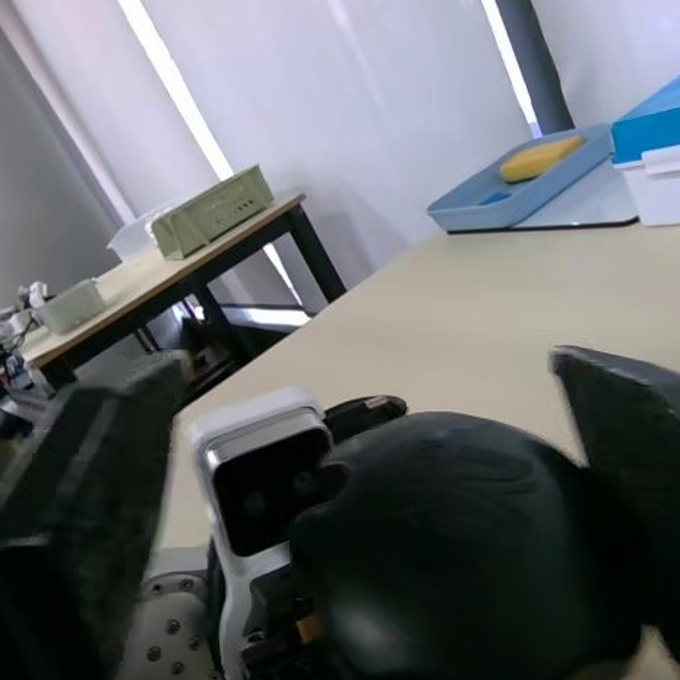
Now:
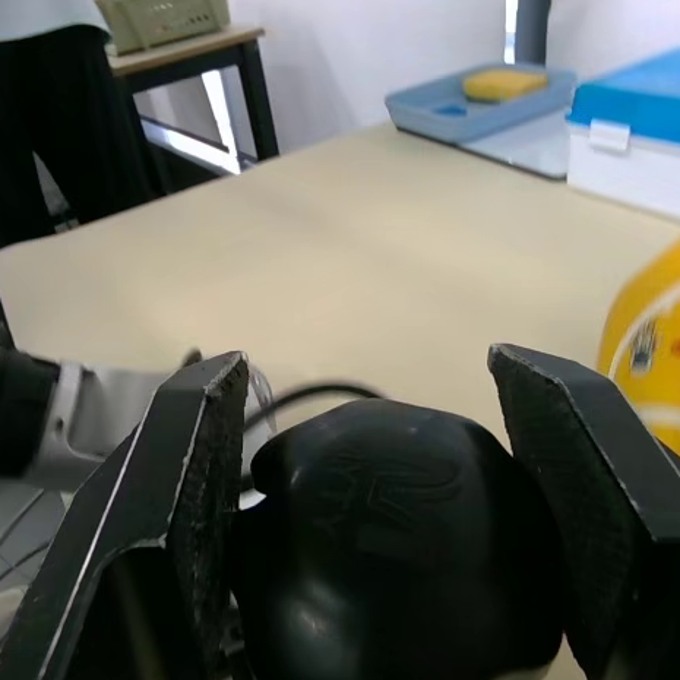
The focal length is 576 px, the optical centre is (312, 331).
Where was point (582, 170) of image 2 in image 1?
[650, 203]
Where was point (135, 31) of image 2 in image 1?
[194, 232]
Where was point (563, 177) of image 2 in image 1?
[635, 219]
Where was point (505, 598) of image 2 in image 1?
on the gripper
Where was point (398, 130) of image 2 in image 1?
[450, 234]
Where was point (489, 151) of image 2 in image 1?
[548, 222]
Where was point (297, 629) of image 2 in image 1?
on the gripper
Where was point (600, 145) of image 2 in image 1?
[660, 172]
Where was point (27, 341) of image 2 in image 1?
hidden
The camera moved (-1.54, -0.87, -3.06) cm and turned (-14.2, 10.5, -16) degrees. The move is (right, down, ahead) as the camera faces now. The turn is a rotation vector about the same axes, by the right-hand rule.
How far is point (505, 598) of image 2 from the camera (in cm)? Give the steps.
Same point in image 1: it moves with the camera, so can't triangulate
Depth ≈ 6.8 cm
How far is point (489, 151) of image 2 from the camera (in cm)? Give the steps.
Same point in image 1: (548, 222)
Lens distortion: small
Without the rotation = (548, 222) rotated by (14.2, -10.5, 16) degrees = (484, 135)
Parallax in y = 135 − 151 = -16 px
Pixels from centre = 135 − 331 = -196 px
Depth = (focal length × move down − pixels from centre × move ahead) / parallax = (576 × (-0.87) − (-196) × (-3.06)) / (-16) = (-501.12 − 599.76) / (-16) = -1100.88 / (-16) = 68.8 cm
